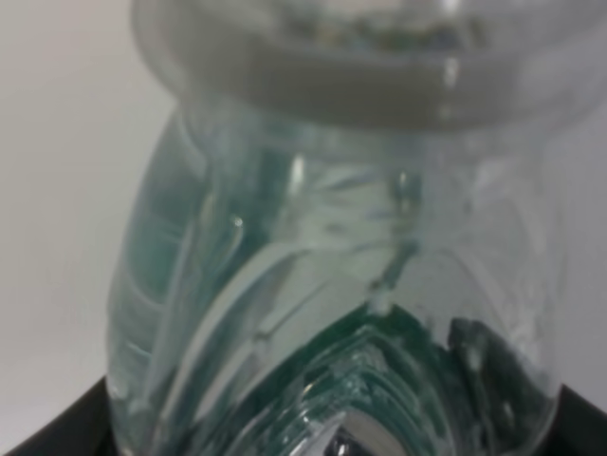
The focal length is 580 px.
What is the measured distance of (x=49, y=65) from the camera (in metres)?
0.204

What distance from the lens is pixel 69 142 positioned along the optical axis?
0.232 meters

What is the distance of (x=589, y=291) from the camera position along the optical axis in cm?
29.5

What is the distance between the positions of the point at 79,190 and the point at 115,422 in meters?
0.167

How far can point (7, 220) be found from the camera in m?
0.230

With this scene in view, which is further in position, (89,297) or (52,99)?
(89,297)

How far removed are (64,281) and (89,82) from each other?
0.104m

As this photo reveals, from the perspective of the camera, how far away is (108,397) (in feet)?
0.339

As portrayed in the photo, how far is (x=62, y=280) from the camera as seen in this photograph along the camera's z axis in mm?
277

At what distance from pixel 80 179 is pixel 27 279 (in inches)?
2.07

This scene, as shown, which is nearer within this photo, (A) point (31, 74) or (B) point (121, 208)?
(A) point (31, 74)

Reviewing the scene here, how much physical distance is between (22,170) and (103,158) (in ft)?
0.122

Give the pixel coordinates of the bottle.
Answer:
(332, 286)

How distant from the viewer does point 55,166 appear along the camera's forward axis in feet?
0.766

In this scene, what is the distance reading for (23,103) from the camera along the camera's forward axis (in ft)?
0.671

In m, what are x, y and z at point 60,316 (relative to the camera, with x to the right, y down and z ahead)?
(-0.123, 0.045, 0.291)

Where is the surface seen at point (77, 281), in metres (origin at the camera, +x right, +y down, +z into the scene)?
(-0.112, 0.026, 0.286)
